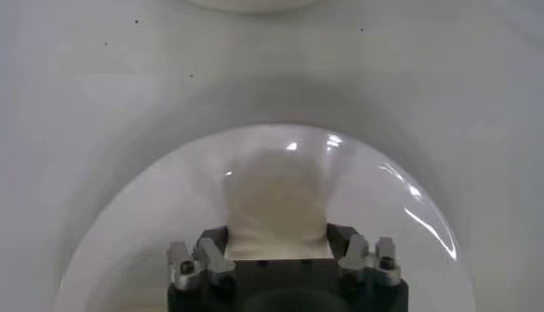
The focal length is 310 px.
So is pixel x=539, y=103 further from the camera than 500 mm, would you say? no
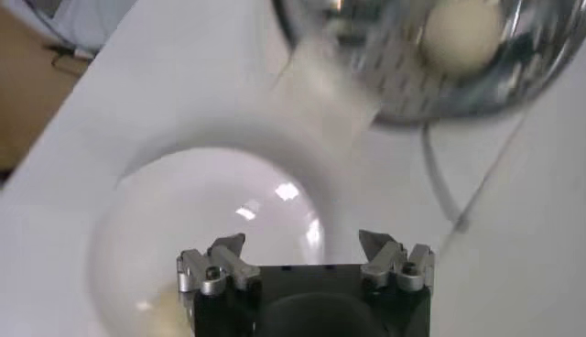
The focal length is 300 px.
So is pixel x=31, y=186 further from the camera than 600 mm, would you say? no
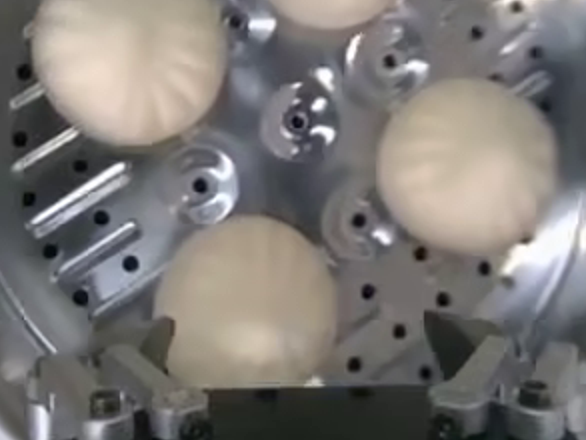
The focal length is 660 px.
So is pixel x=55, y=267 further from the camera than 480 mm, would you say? no
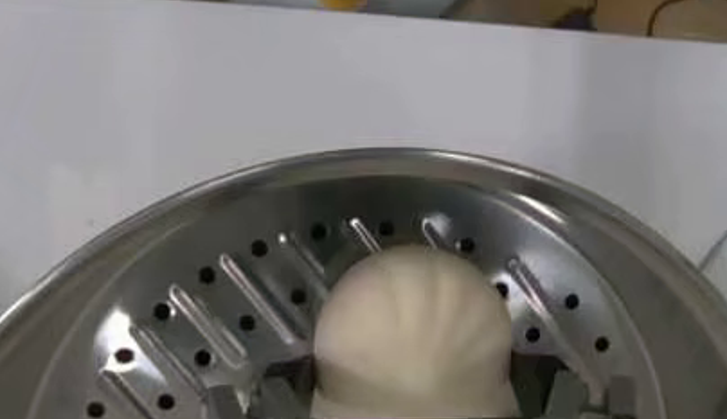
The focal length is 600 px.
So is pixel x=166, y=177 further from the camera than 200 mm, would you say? yes
